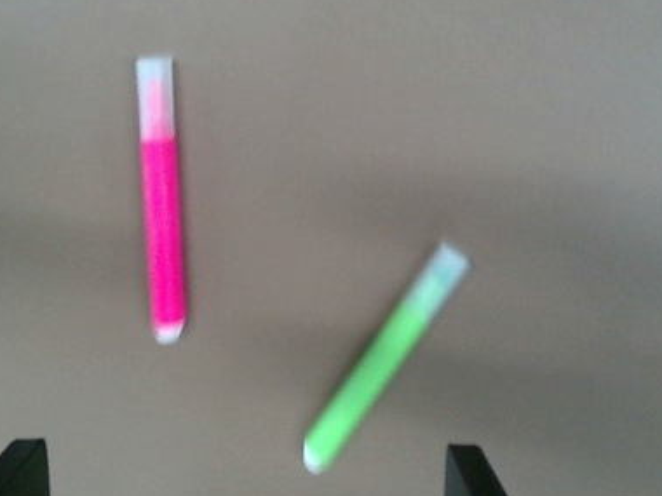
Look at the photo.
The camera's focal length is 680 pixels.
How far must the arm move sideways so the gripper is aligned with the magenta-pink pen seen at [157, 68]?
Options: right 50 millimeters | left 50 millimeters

left 50 millimeters

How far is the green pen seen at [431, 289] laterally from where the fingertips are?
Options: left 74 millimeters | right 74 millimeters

right 74 millimeters

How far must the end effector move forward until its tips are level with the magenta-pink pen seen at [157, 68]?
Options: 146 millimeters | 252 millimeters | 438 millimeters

146 millimeters

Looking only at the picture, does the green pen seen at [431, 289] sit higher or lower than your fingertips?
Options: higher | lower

higher

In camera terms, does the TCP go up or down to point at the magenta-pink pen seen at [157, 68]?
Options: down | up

up

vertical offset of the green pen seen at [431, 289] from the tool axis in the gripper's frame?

Up 7 millimeters.

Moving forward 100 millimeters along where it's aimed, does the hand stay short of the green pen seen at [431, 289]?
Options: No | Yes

Yes

